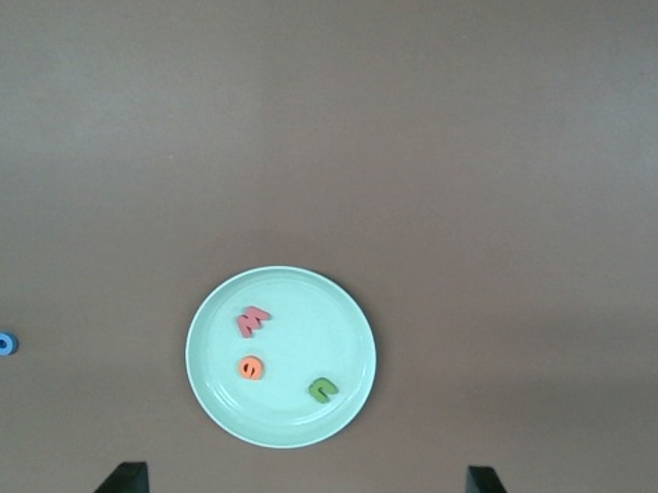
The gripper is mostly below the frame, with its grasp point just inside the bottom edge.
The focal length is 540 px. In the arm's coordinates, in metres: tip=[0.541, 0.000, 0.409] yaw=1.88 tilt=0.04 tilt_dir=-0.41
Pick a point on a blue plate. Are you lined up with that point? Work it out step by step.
Blue plate: at (314, 336)
Where the gripper would land: (344, 280)
Gap right in the image ≈ -0.034 m
Gap up in the image ≈ -0.060 m
Image right, in the arm's axes = (cos(yaw), sin(yaw)) = (cos(1.88), sin(1.88)) = (-0.304, 0.953)
Image up, in the arm's axes = (-sin(yaw), cos(yaw)) = (-0.953, -0.304)
Move = gap right × image right + gap up × image up = -0.034 × (-0.304, 0.953) + (-0.060) × (-0.953, -0.304) = (0.068, -0.014) m
Target = tip + move = (0.541, 0.000) + (0.068, -0.014) = (0.609, -0.014) m
Length of the move = √(0.068² + (-0.014)²) = 0.069 m
Lined up (within 0.02 m)? 0.069 ≥ 0.02, so no
